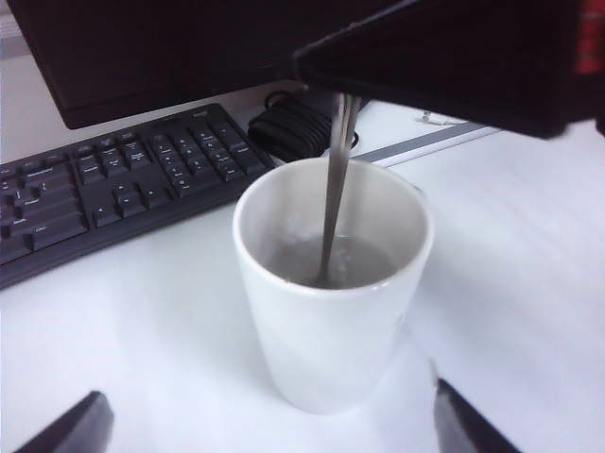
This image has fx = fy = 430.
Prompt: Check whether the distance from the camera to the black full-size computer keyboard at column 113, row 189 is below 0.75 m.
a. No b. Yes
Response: b. Yes

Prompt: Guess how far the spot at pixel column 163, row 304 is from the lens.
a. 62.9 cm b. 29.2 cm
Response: b. 29.2 cm

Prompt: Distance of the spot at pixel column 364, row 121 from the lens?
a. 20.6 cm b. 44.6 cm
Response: b. 44.6 cm

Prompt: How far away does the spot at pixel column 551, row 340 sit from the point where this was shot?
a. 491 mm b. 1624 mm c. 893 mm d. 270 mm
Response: d. 270 mm

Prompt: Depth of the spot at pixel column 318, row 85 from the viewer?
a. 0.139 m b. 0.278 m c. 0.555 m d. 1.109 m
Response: a. 0.139 m

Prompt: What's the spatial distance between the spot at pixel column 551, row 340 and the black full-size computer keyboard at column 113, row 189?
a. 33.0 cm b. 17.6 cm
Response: a. 33.0 cm

